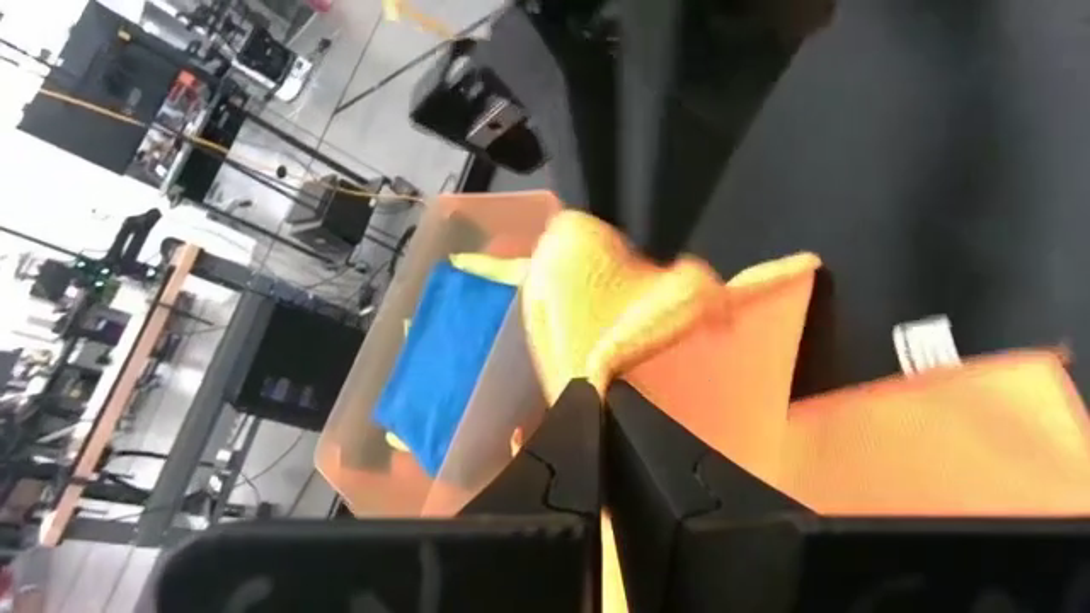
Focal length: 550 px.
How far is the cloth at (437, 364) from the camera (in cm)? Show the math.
Actual size ≈ 14.4 cm
Opposite edges: (403, 444), (475, 276)
Apparent size = √((475 - 403)² + (444 - 276)²) = 183 px
Distance = focal length × actual size / apparent size = 550 × 14.4 / 183 = 43.3 cm
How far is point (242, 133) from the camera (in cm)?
272.3
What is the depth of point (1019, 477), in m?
0.199
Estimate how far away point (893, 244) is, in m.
0.264
